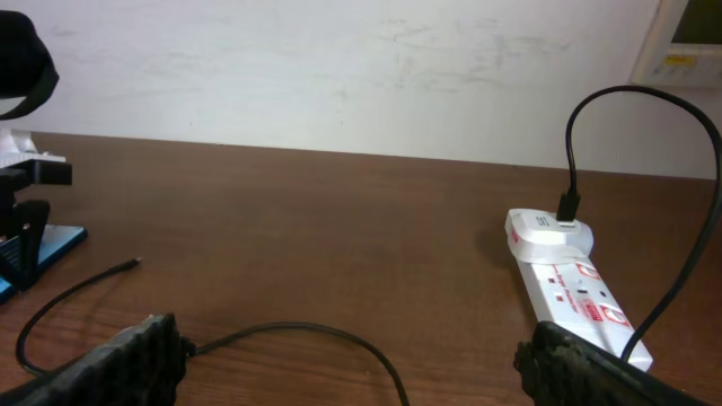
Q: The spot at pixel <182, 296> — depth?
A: about 33.2cm
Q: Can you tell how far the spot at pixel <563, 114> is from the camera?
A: about 56.0cm
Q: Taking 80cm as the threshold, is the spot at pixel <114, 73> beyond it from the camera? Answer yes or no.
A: no
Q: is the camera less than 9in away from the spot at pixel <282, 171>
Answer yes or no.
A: no
